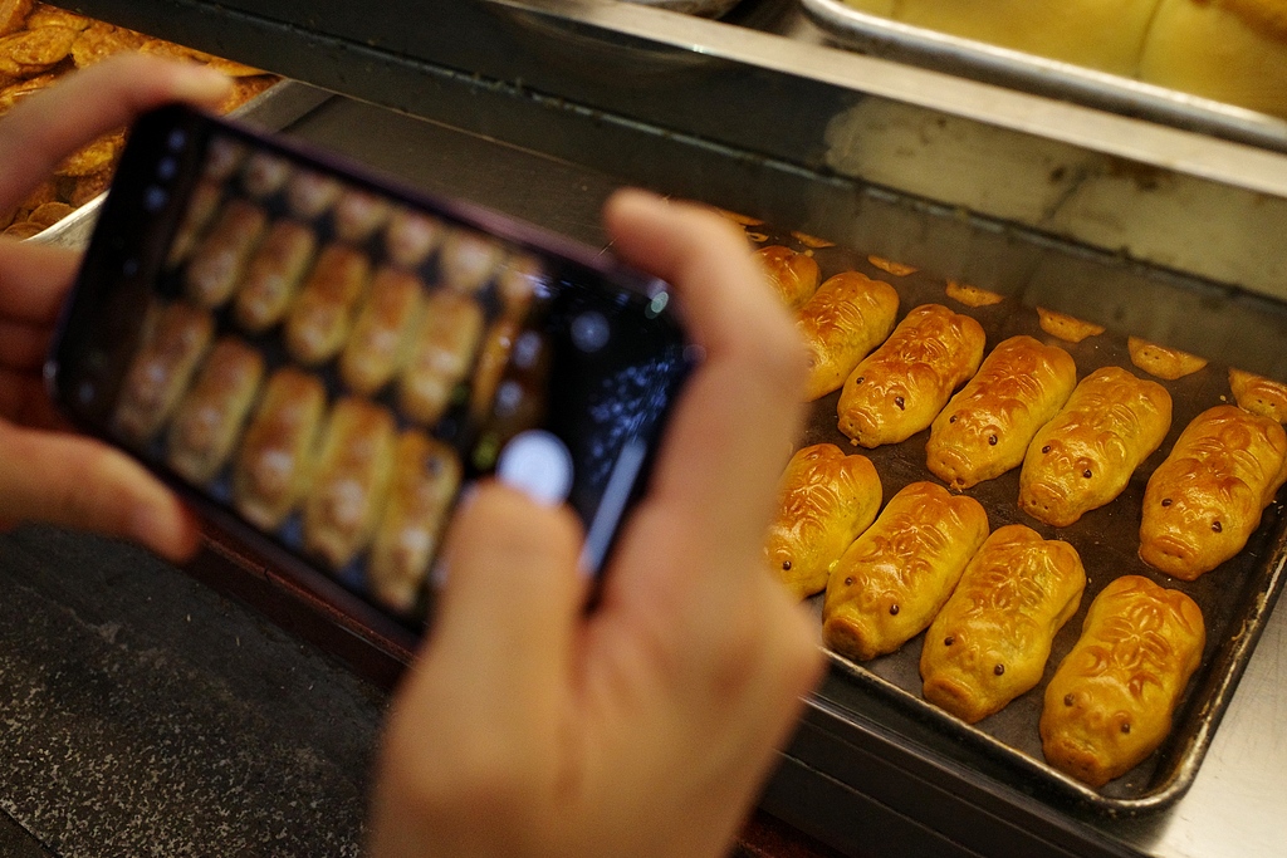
### The spot at column 1229, row 126 to the smartphone near column 356, row 358, how far?
About 233 mm.

### Is it the smartphone near column 356, row 358 or the baked pastry near column 1120, row 681 that's closer to the camera?
The smartphone.

### From the camera, how far is the spot at column 705, row 603?
About 222 mm.

### So is the spot at column 40, row 479 further from the camera than 500 mm, would you say?
No.

### I need the actual distance from the baked pastry near column 1120, row 681 to the spot at column 854, row 619, not the on-screen one.
About 105 mm.

### Camera-to-spot at column 1229, row 126 range?
About 284 mm.

### Depth to the spot at column 854, row 619, please.
About 465 mm.

### Find the real distance, not the image one, between the spot at column 40, row 479 and the spot at column 705, row 603.
About 166 mm.

